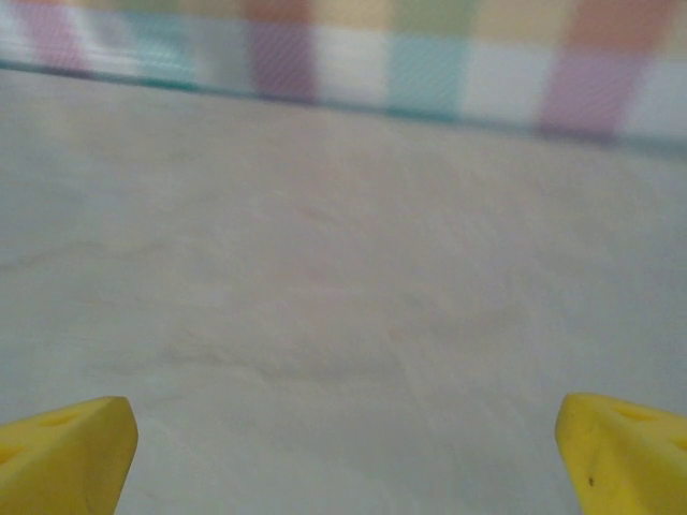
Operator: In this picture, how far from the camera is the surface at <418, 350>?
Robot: ~277 millimeters.
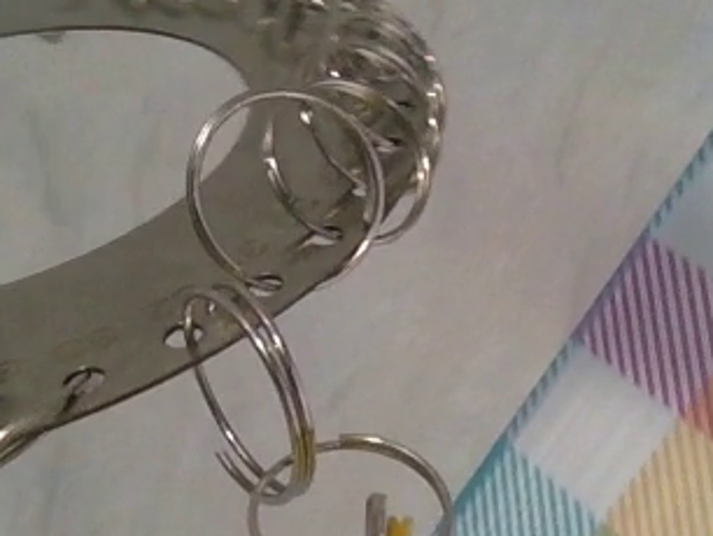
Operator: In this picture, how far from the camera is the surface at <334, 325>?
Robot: ~442 millimeters.
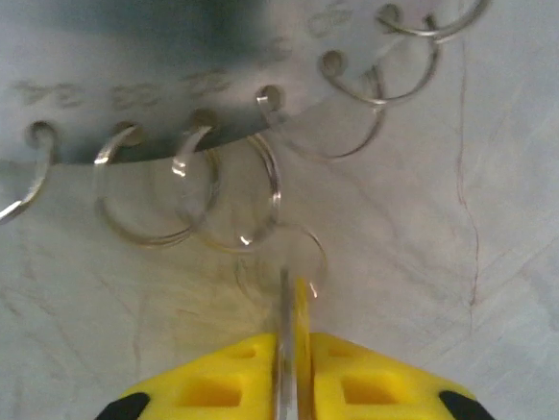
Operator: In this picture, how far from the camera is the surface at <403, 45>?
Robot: ~70 millimeters.
